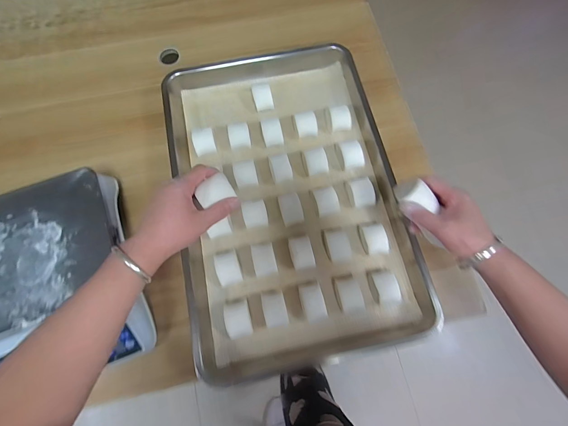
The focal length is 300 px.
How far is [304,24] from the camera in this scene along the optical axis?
0.738 metres

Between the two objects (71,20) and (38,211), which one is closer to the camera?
(38,211)

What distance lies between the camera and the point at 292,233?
552 millimetres

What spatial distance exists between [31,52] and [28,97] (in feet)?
0.454

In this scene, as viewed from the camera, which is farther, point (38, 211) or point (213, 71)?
point (213, 71)

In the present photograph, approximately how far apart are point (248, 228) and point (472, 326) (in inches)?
16.70

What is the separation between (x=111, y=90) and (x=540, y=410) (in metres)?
0.978

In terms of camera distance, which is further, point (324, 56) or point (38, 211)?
point (324, 56)

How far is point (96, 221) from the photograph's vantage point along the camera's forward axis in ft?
1.597

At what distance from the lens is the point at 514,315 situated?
1.108ft

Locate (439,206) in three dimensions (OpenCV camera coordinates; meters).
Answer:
(0.199, -0.008, 0.384)

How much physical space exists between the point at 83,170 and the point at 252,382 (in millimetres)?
1013

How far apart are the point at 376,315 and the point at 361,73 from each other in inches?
20.76

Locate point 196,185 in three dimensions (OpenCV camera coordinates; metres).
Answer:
(-0.106, -0.034, 0.367)

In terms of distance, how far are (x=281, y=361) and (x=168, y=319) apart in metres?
0.214

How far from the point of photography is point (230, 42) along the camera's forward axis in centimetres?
73.6

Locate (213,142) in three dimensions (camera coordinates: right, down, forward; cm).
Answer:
(-13.7, -13.9, 58.7)

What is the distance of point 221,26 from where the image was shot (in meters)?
0.740

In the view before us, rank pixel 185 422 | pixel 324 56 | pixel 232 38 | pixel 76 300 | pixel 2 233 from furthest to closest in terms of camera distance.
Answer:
pixel 185 422, pixel 232 38, pixel 324 56, pixel 2 233, pixel 76 300

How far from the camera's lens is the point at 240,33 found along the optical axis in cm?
74.2

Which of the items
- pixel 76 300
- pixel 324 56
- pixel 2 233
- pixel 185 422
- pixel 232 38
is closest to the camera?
pixel 76 300

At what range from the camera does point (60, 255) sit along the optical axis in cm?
46.8

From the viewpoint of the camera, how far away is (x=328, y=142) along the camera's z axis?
2.029 feet
